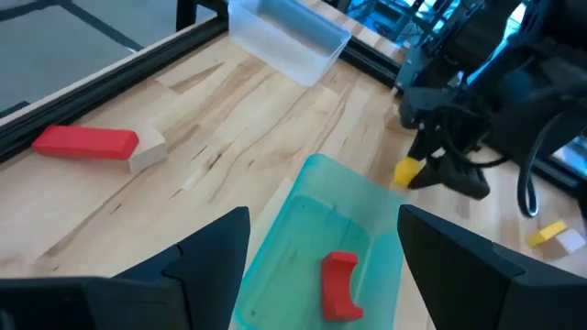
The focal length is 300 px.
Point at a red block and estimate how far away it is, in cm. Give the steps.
Location: (66, 141)
Opposite edges: (37, 139), (136, 146)
Size in pixels = √((136 - 37)² + (146 - 139)²) = 99 px
Actual size ≈ 9.4 cm
Distance = focal length · actual size / size in pixels = 300 · 9.4 / 99 = 28.5 cm
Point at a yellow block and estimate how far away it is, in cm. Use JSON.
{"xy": [548, 232], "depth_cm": 44.8}
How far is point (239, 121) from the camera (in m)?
0.404
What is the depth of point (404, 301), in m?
0.330
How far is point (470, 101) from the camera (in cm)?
33.3
